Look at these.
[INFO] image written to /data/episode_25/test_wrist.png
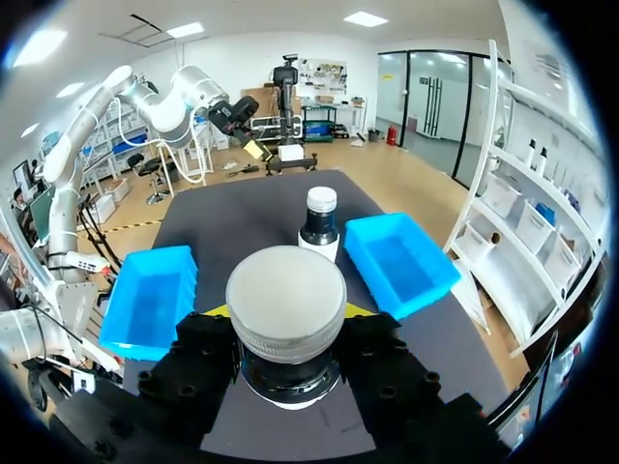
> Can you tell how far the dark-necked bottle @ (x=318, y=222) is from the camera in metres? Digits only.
0.282
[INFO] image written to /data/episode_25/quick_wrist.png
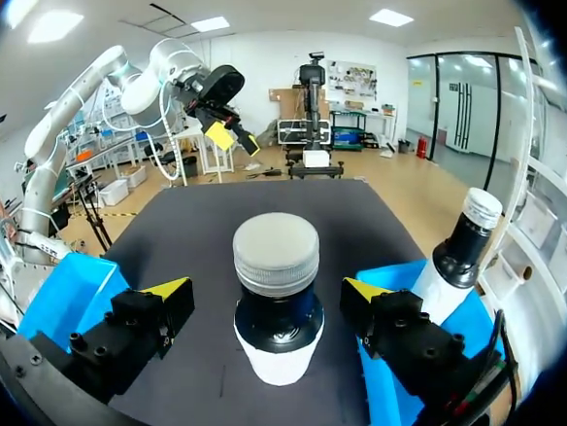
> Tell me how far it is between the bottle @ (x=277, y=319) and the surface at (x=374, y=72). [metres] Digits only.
4.858
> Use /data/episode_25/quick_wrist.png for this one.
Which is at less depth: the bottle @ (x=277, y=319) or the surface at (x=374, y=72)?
bottle @ (x=277, y=319)
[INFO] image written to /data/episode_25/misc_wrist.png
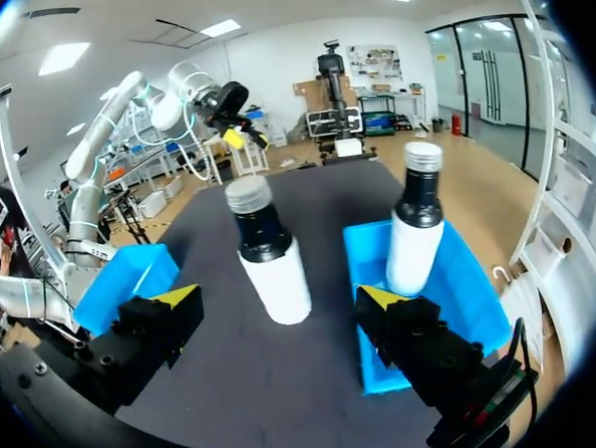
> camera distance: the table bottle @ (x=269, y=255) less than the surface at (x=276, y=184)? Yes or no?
yes
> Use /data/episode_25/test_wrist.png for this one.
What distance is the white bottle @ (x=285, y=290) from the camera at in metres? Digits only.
0.068
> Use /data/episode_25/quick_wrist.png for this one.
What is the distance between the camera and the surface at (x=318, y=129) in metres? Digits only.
2.339
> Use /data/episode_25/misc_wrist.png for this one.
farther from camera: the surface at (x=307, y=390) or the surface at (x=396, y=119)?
surface at (x=396, y=119)
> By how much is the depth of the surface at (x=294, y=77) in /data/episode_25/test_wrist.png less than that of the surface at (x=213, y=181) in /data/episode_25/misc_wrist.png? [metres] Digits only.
0.872
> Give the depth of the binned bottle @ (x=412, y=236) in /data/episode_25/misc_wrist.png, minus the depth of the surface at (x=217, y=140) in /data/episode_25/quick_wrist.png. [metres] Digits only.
-0.061
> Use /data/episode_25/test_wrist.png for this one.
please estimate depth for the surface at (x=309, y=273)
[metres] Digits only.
0.074
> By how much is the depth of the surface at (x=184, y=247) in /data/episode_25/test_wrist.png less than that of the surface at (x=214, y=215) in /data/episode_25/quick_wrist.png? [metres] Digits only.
0.109
